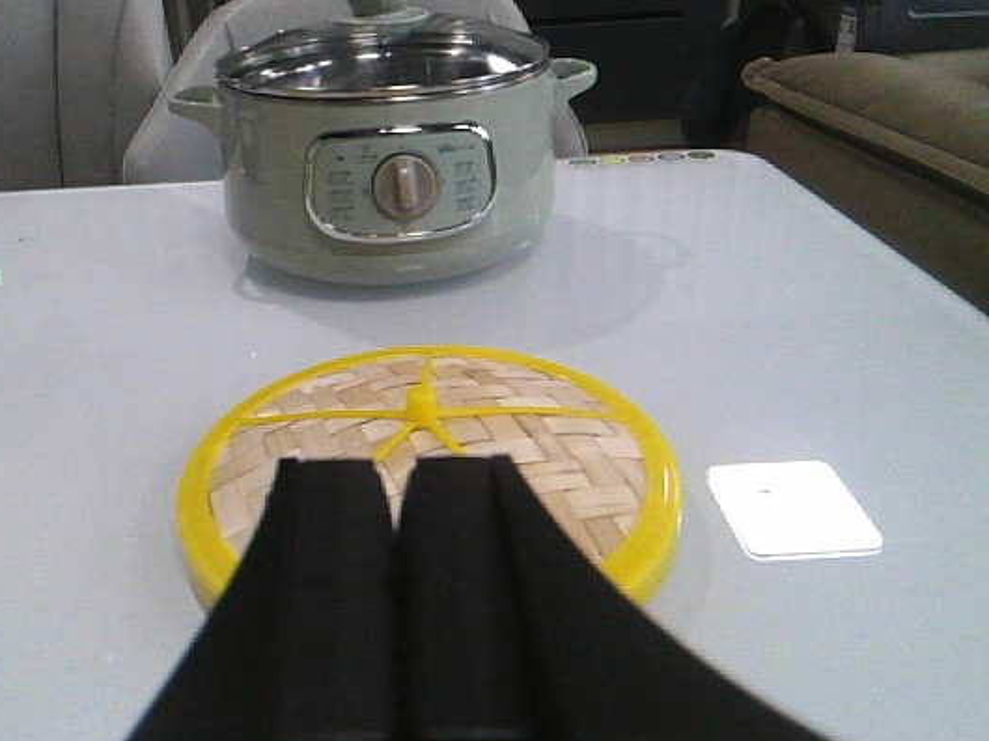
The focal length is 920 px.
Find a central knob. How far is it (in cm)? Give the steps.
Location: (405, 178)
Opposite edges: (405, 153), (405, 219)
Apparent size = 219 - 153 = 66 px
Real size ≈ 4.0 cm
Depth = focal length × real size / apparent size = 920 × 4.0 / 66 = 55.8 cm
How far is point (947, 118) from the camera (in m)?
1.234
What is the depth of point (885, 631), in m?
0.339
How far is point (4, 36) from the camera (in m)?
1.486
